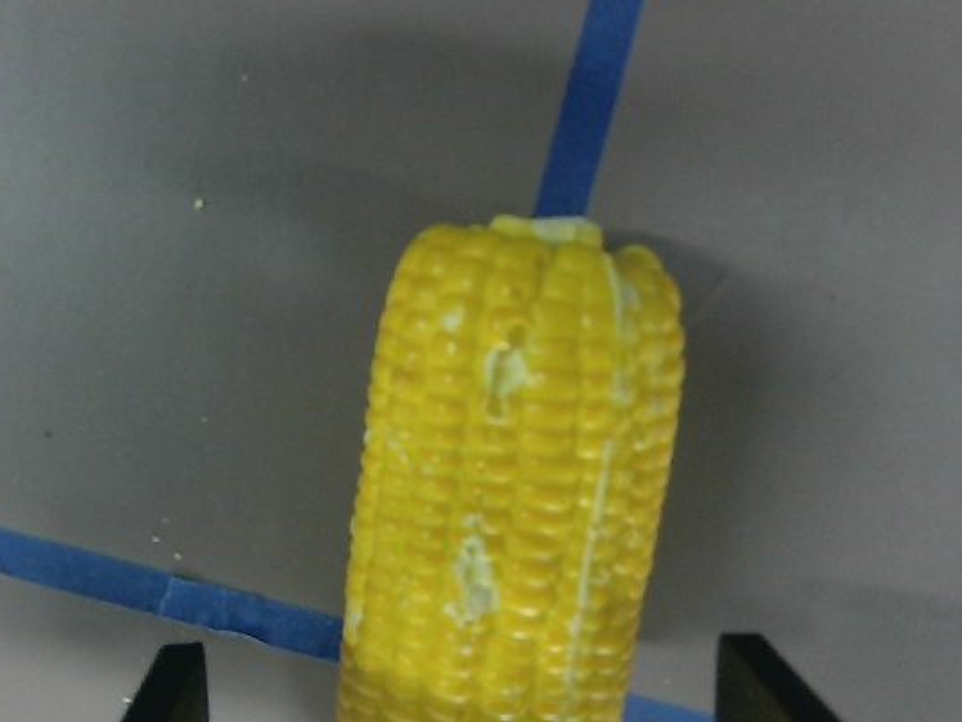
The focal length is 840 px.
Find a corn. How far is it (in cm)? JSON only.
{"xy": [523, 517], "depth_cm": 12.1}
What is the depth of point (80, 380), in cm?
17.0
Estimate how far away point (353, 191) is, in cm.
16.3
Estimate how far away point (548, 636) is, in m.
0.12
